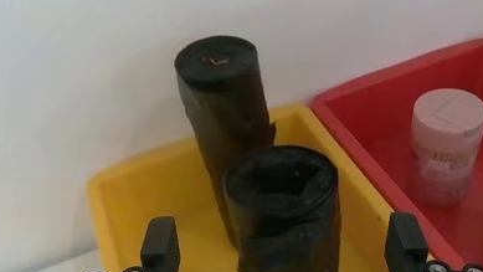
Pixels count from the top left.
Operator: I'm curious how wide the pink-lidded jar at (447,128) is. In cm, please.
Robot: 4.6 cm
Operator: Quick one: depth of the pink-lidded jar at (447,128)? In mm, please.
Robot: 340 mm
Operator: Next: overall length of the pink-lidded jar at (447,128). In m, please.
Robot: 0.089 m
